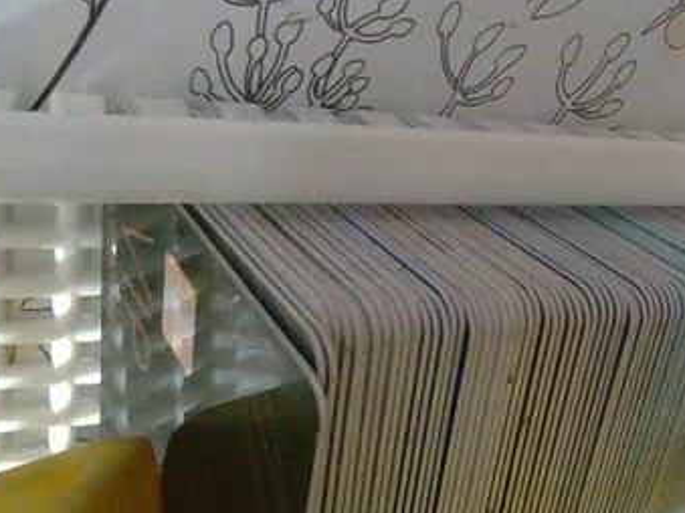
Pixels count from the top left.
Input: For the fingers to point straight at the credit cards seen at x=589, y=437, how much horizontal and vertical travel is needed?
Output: It needs 0.015 m right and 0.014 m up.
